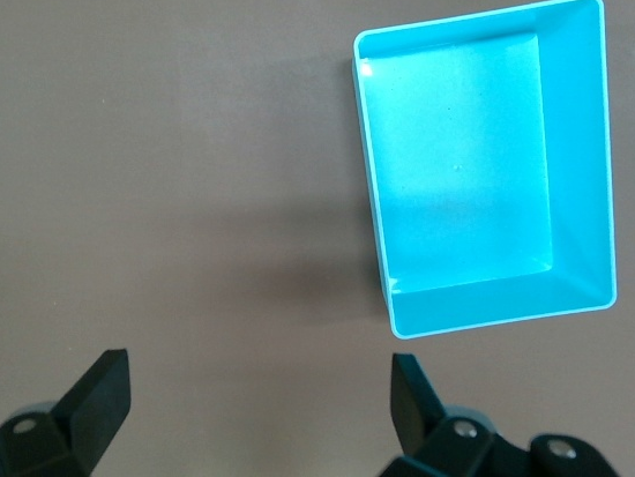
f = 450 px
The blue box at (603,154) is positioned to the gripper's right.
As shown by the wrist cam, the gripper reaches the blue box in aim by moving up.
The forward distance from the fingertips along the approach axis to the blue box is 29.3 centimeters.
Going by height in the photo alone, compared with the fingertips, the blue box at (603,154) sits higher.
